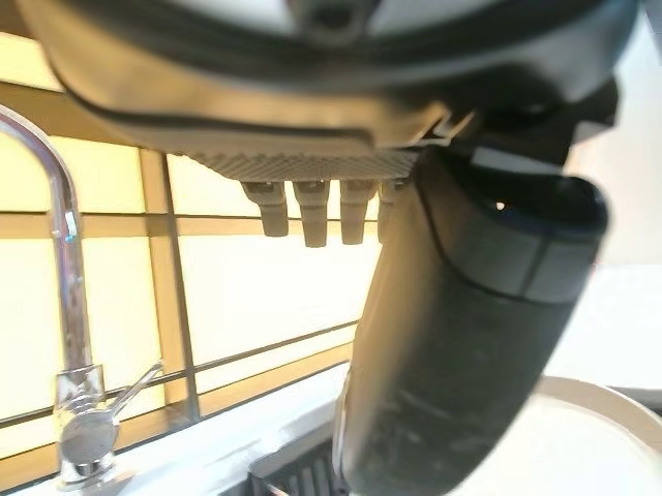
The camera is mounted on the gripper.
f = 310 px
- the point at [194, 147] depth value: 0.061 m
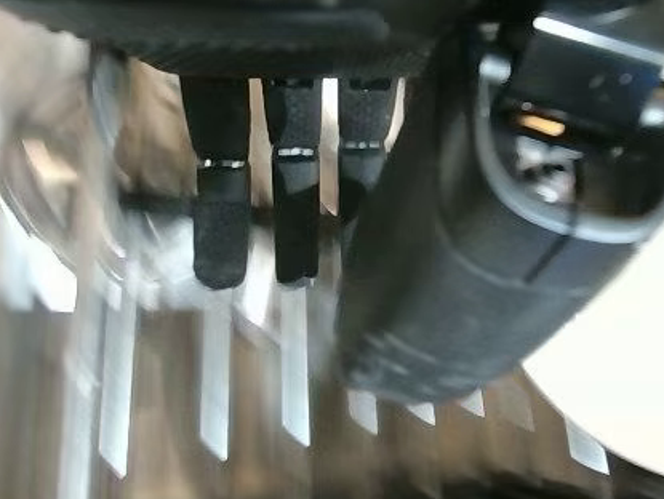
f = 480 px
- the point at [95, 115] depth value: 0.177 m
